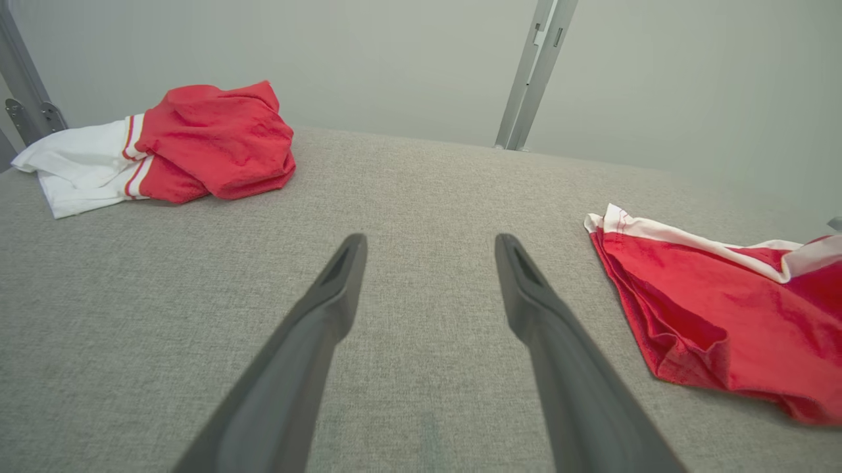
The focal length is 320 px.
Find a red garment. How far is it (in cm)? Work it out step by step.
Location: (208, 142)
Endpoints: (125, 148), (292, 136)
Size in the image = √((292 − 125)² + (148 − 136)²) = 167 px
Physical size ≈ 13.2 cm
Distance from the camera = focal length × physical size / size in the image = 320 × 13.2 / 167 = 25.3 cm
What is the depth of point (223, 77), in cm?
63.0
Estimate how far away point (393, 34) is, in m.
0.612
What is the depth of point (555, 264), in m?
0.252
